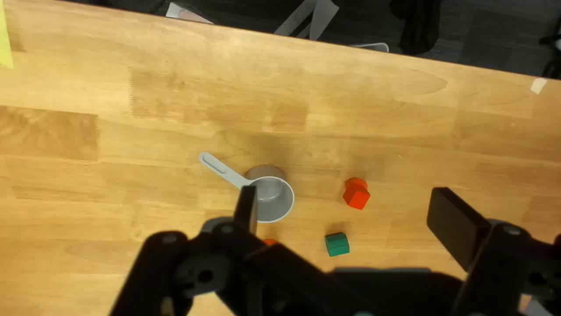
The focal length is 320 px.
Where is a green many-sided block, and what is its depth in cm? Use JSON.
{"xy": [335, 240], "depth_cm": 61.0}
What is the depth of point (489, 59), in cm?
143.7
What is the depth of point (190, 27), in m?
0.450
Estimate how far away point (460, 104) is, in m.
0.555
